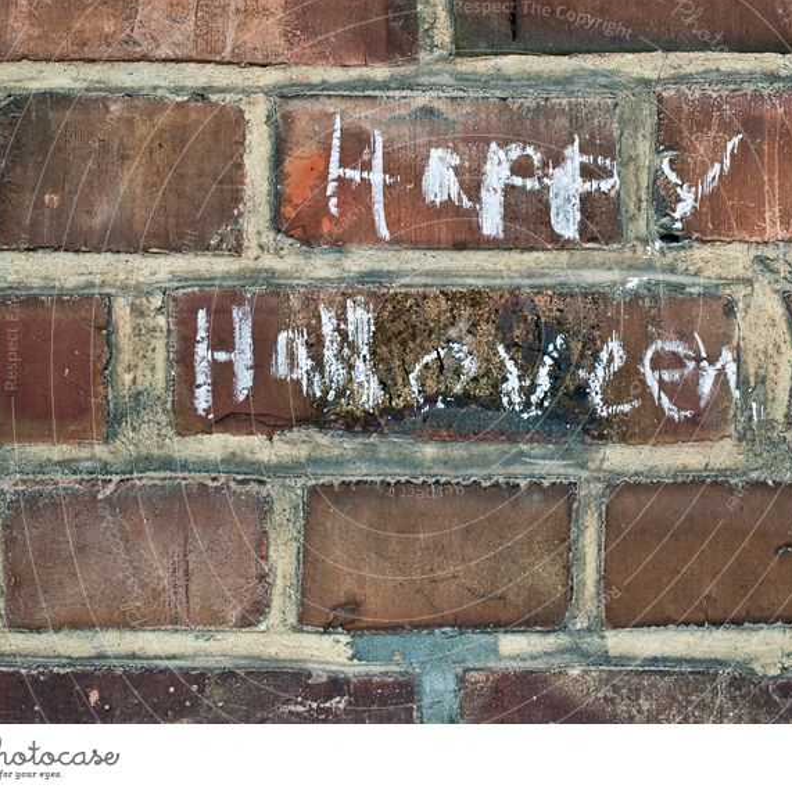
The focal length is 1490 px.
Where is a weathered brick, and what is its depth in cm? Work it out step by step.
Position in the image: (454, 364)
Opposite edges: (175, 359), (733, 368)
Span in pixels = sqrt((733 - 175)^2 + (368 - 359)^2) = 558 px
Real span: about 24.0 cm
Distance from the camera = focal length * real span / span in pixels = 1490 * 24.0 / 558 = 64.1 cm
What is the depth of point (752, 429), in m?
0.648
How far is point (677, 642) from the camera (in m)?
0.661
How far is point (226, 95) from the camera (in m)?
0.639
